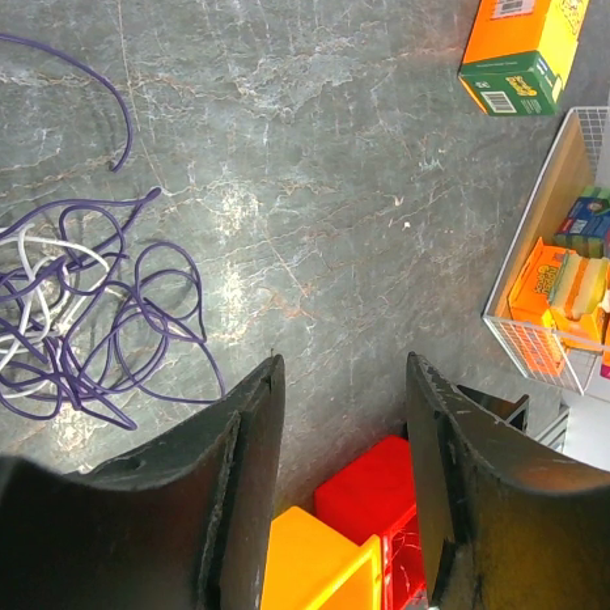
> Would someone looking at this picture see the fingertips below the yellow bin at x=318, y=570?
no
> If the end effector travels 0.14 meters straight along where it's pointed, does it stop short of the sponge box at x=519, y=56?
yes
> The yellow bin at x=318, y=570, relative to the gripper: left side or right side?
left
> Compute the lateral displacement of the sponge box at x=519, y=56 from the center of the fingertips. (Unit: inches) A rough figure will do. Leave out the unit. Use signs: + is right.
+5
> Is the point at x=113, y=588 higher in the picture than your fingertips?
no
